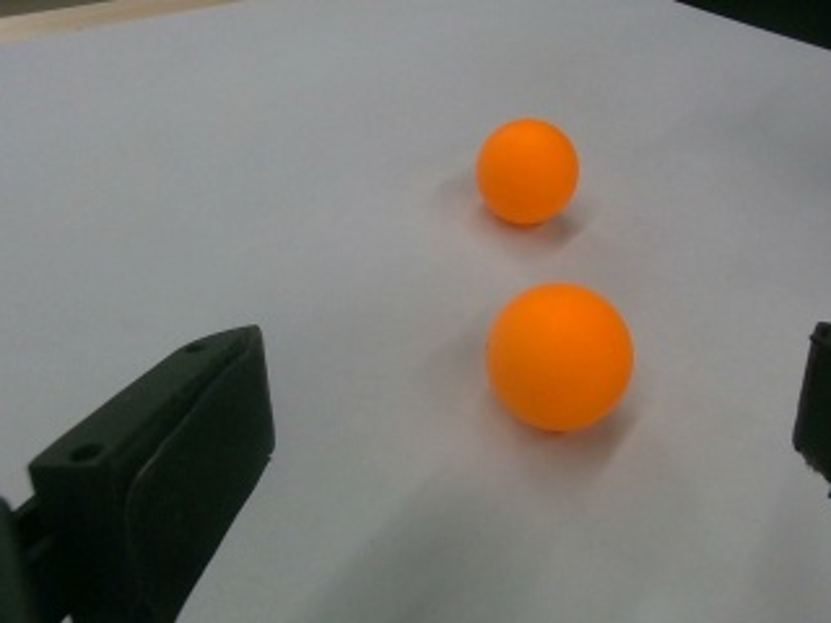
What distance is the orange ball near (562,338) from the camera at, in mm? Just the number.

140

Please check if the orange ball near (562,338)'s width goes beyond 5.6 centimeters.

no

